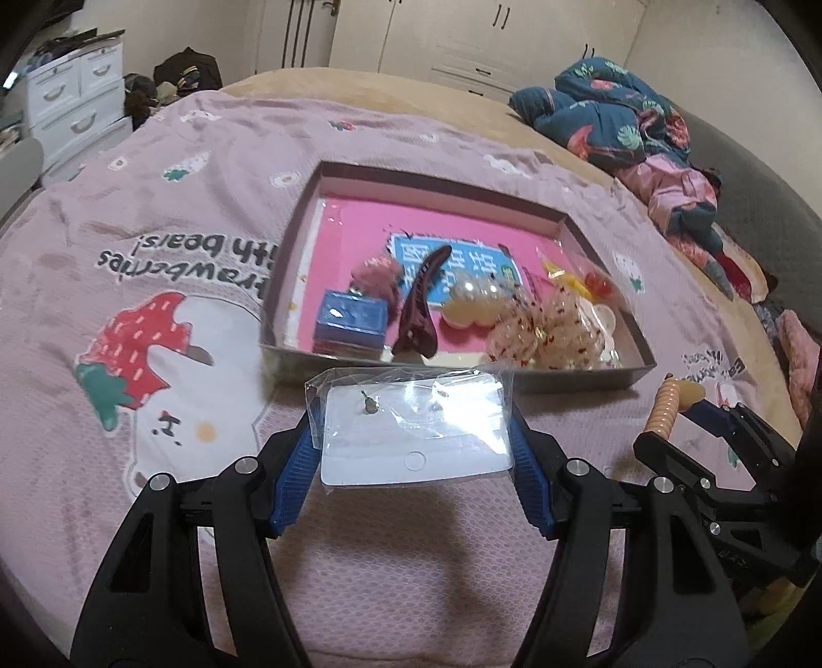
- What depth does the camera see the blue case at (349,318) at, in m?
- 0.184 m
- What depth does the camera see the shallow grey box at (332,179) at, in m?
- 0.295 m
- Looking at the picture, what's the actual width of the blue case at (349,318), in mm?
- 42 mm
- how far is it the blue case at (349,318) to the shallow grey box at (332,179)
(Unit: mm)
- 189 mm
